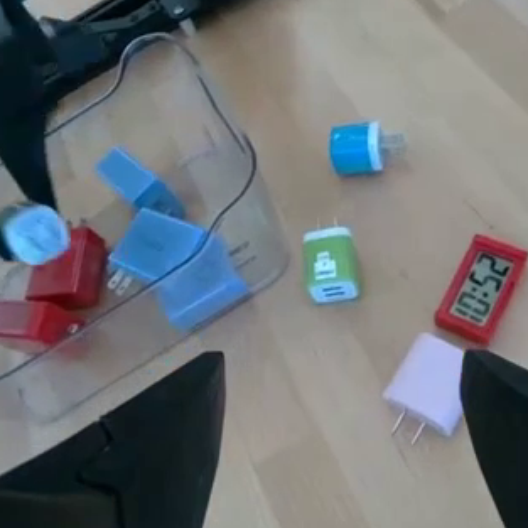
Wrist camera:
### In the camera image, is it false that the red clock isn't on the blue plug's left?
Options: no | yes
no

### If the red clock were slid straight up to the top edge of the photo, would it still be in the left half?
Options: yes | no
no

### If this photo were printed on thin paper and viewed from the printed side, on which side would the blue plug be: right or left?
Options: left | right
right

### If pixels are streamed from the bottom row upward, does the pale pink charger arrive after the blue plug?
Options: yes | no
no

